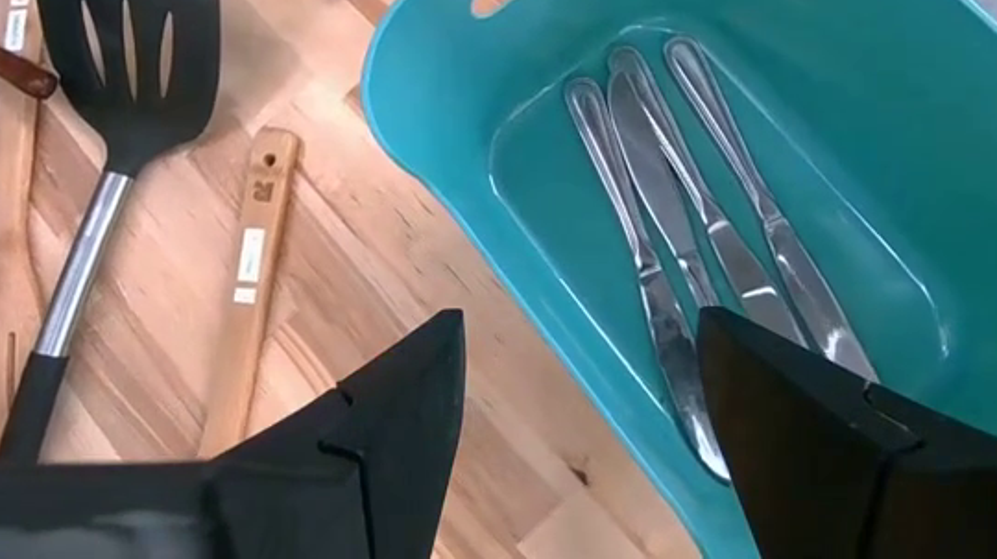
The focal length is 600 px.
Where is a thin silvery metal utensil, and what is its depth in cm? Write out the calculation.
Pixel: (667, 327)
Edges: (580, 79), (719, 476)
Span in the image = √((719 − 580)² + (476 − 79)²) = 421 px
Actual span ≈ 21.6 cm
Depth = focal length × actual span / span in the image = 600 × 21.6 / 421 = 30.8 cm
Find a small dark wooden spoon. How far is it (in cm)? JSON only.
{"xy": [36, 82], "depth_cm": 34.8}
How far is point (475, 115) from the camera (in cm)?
30.4
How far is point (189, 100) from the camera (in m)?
0.341
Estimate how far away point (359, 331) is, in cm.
32.4
